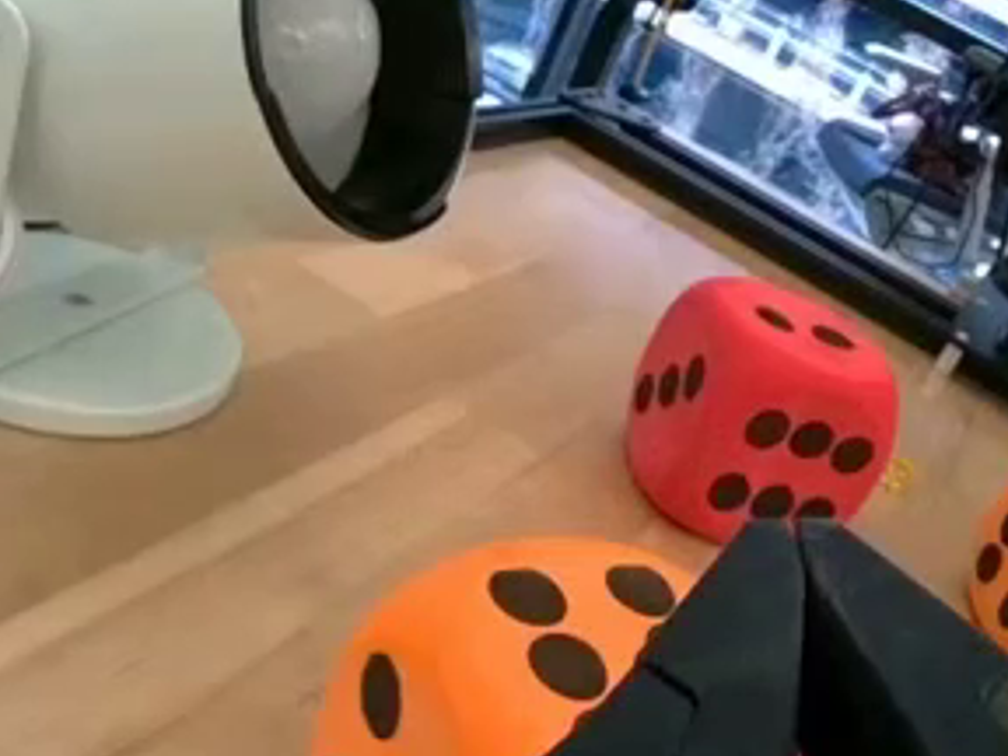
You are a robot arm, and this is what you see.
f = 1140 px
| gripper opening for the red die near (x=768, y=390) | 4.3 in |
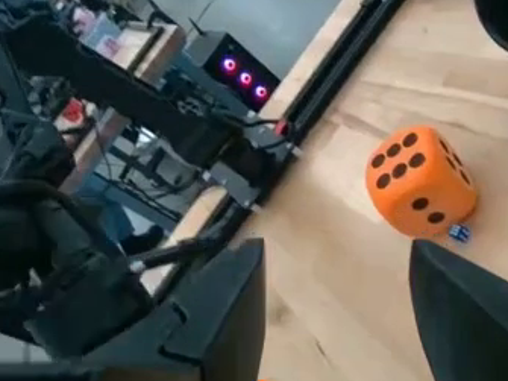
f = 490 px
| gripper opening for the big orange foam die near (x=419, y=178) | 3.5 in |
